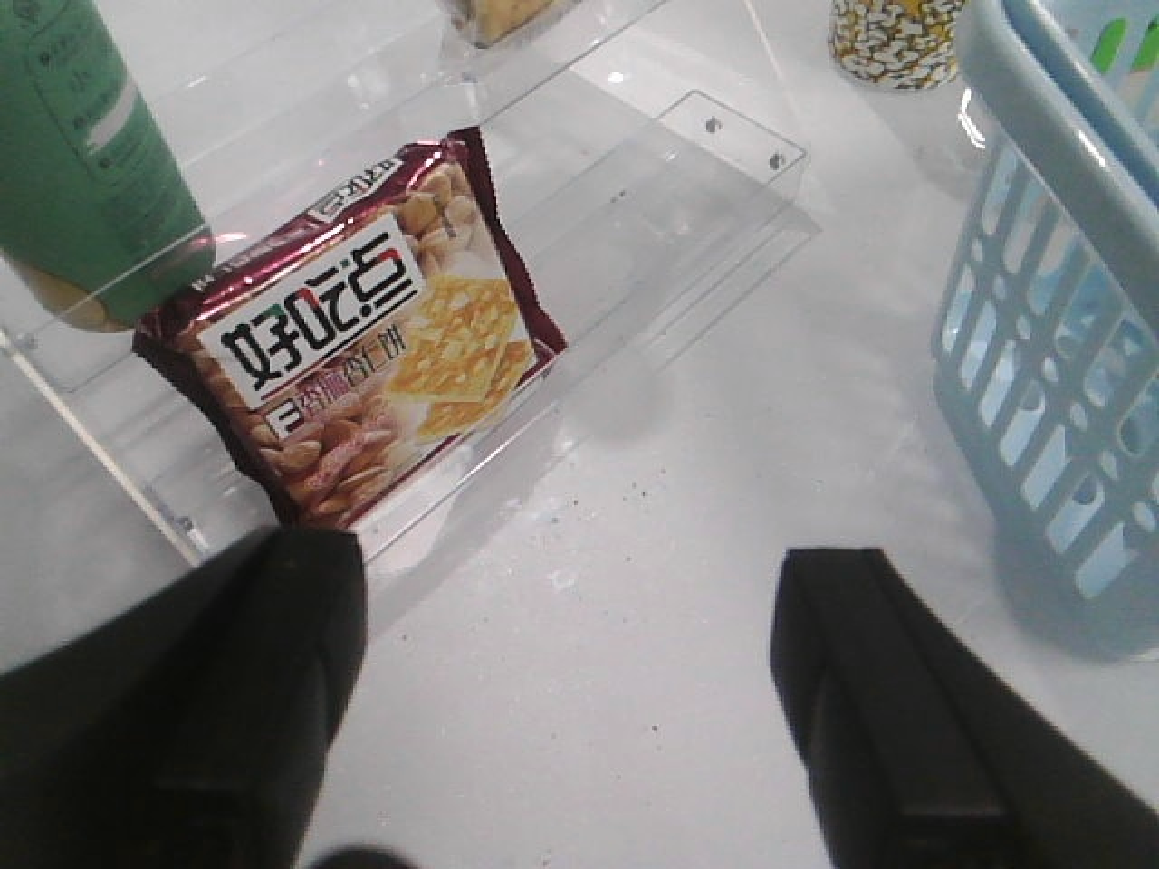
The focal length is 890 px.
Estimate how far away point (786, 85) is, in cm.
54.5
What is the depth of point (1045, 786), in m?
0.072
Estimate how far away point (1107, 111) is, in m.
0.238
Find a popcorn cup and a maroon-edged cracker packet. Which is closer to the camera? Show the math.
Popcorn cup: at (891, 44), depth ≈ 51.0 cm
Maroon-edged cracker packet: at (375, 330), depth ≈ 33.3 cm
Comparison: 33.3 < 51.0
Closer to the camera: maroon-edged cracker packet
